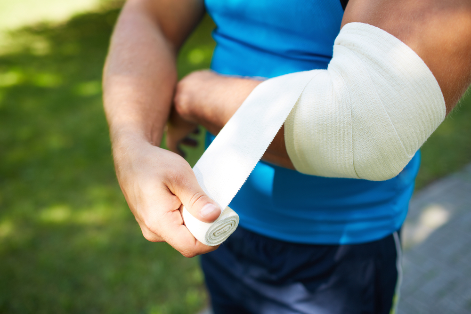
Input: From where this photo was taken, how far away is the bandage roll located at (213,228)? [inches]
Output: It's about 21.1 in away.
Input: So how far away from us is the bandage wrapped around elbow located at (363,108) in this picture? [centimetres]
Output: Somewhere near 55.7 cm.
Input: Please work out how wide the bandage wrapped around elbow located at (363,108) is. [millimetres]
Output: About 157 mm across.
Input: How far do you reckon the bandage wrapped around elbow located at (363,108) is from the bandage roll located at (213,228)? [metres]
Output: Roughly 0.224 m in a straight line.
